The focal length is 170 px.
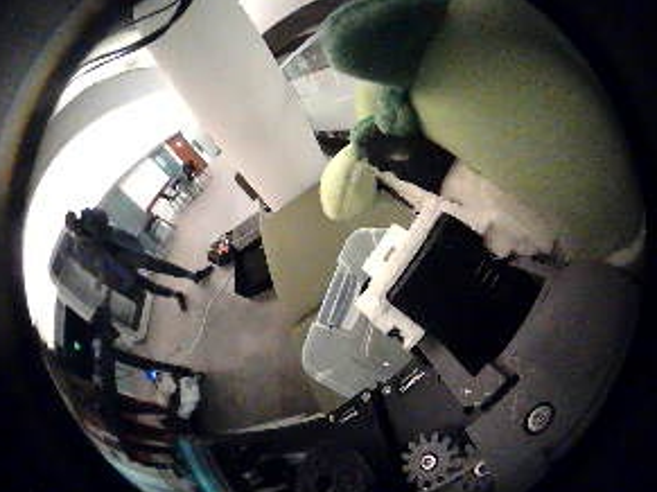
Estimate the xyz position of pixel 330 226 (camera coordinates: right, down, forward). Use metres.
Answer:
(0.008, -0.074, 0.653)

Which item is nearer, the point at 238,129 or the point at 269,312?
the point at 238,129

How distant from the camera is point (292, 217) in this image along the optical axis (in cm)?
78.0

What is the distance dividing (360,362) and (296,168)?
102.5cm

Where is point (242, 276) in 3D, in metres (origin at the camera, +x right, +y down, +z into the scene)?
(-0.685, 0.244, 1.268)

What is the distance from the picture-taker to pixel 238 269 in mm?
1275

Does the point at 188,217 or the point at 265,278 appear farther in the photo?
the point at 188,217

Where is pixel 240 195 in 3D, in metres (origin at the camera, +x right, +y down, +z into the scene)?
(-1.414, -0.809, 2.489)

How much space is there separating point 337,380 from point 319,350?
6.5 cm

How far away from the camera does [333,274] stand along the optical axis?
540 mm

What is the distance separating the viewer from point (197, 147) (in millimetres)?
4685

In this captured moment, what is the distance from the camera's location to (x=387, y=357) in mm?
343

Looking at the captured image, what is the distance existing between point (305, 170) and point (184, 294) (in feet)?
6.86

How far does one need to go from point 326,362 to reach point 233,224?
2.19 meters

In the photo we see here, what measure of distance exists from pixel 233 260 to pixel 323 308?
5.205ft

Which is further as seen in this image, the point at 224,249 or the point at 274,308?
the point at 224,249

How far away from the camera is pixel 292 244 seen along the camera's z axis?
68.6cm

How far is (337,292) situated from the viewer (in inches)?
12.70

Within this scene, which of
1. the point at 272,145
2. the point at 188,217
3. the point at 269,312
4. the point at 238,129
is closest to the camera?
the point at 238,129

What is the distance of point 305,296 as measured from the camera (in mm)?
536

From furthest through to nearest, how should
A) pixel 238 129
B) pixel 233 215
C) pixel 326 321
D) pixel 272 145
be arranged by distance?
pixel 233 215
pixel 272 145
pixel 238 129
pixel 326 321

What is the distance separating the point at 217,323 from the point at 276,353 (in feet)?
2.28

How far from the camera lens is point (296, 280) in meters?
0.58
